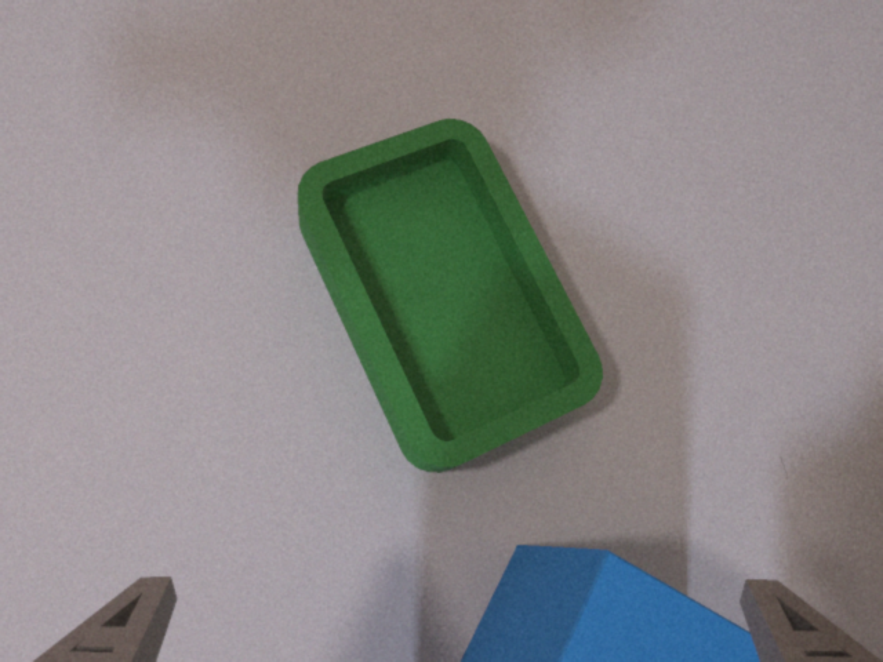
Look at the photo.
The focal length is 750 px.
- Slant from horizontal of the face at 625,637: 0°
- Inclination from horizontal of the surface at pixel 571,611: 89°
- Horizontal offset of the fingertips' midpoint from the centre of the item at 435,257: 3.0 inches
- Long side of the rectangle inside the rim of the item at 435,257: 3.1 inches
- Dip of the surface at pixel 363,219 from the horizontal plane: 0°
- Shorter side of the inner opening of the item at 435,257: 1.8 inches
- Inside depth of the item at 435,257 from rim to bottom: 0.5 inches
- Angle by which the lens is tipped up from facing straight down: 18°
